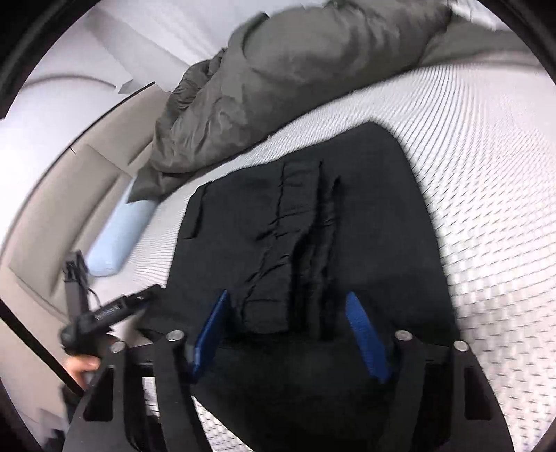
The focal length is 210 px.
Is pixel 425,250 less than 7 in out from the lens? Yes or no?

yes

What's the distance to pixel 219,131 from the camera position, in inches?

18.9 in or so.

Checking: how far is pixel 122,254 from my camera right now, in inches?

The depth is 25.8 in.

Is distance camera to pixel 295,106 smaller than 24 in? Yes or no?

yes

